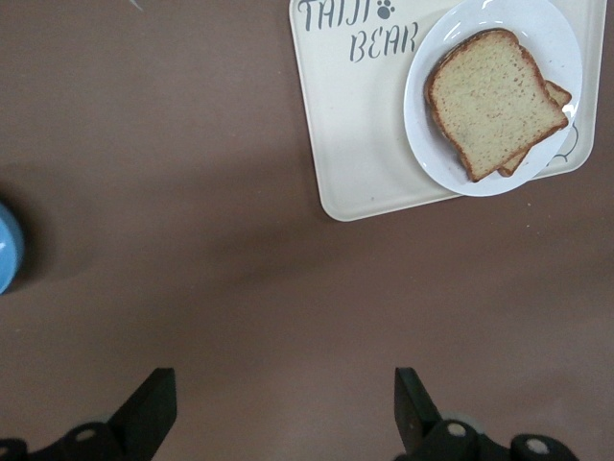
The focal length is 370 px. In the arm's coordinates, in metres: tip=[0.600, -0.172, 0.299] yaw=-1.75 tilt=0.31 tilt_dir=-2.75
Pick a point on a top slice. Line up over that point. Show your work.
Top slice: pixel (493, 108)
Going straight down, the gripper lands at: (257, 204)
Gap right in the picture ≈ 0.259 m
Gap up in the picture ≈ 0.104 m
Picture right, in the arm's axes = (cos(yaw), sin(yaw)) = (cos(-1.75), sin(-1.75)) = (-0.178, -0.984)
Picture up, in the arm's axes = (-sin(yaw), cos(yaw)) = (0.984, -0.178)
Move = gap right × picture right + gap up × picture up = 0.259 × (-0.178, -0.984) + 0.104 × (0.984, -0.178) = (0.056, -0.273) m
Target = tip + move = (0.600, -0.172) + (0.056, -0.273) = (0.656, -0.445) m
Length of the move = √(0.056² + (-0.273)²) = 0.279 m
Lined up before moving (within 0.02 m)? 0.279 ≥ 0.02, so no
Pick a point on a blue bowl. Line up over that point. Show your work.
Blue bowl: pixel (11, 237)
Going straight down, the gripper lands at: (257, 204)
Gap right in the picture ≈ -0.249 m
Gap up in the picture ≈ -0.007 m
Picture right, in the arm's axes = (cos(yaw), sin(yaw)) = (cos(-1.75), sin(-1.75)) = (-0.178, -0.984)
Picture up, in the arm's axes = (-sin(yaw), cos(yaw)) = (0.984, -0.178)
Move = gap right × picture right + gap up × picture up = -0.249 × (-0.178, -0.984) + (-0.007) × (0.984, -0.178) = (0.037, 0.246) m
Target = tip + move = (0.600, -0.172) + (0.037, 0.246) = (0.637, 0.074) m
Length of the move = √(0.037² + 0.246²) = 0.249 m
Lined up before moving (within 0.02 m)? 0.249 ≥ 0.02, so no
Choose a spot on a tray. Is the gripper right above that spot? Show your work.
Tray: pixel (355, 45)
Going straight down, the gripper lands at: (257, 204)
Gap right in the picture ≈ 0.118 m
Gap up in the picture ≈ 0.171 m
Picture right, in the arm's axes = (cos(yaw), sin(yaw)) = (cos(-1.75), sin(-1.75)) = (-0.178, -0.984)
Picture up, in the arm's axes = (-sin(yaw), cos(yaw)) = (0.984, -0.178)
Move = gap right × picture right + gap up × picture up = 0.118 × (-0.178, -0.984) + 0.171 × (0.984, -0.178) = (0.147, -0.147) m
Target = tip + move = (0.600, -0.172) + (0.147, -0.147) = (0.747, -0.319) m
Length of the move = √(0.147² + (-0.147)²) = 0.208 m
Lined up (within 0.02 m)? 0.208 ≥ 0.02, so no
